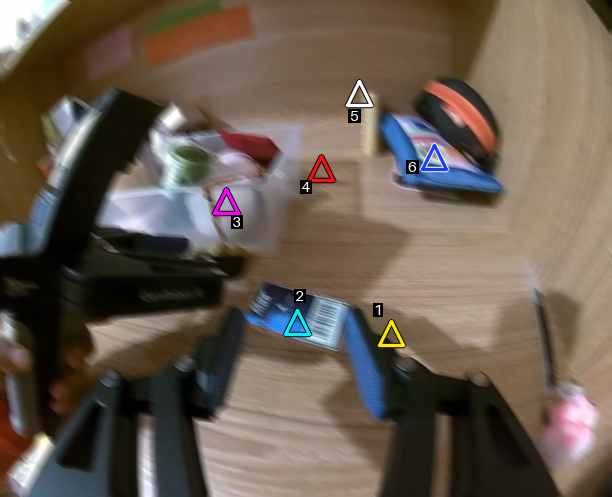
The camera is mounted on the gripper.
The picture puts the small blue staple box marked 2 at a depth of 118 millimeters.
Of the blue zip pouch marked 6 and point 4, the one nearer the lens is the blue zip pouch marked 6.
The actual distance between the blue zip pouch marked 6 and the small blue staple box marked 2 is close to 223 millimeters.
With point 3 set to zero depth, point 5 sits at 162 millimeters.
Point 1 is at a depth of 158 millimeters.
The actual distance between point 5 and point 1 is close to 359 millimeters.
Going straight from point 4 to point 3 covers 200 millimeters.
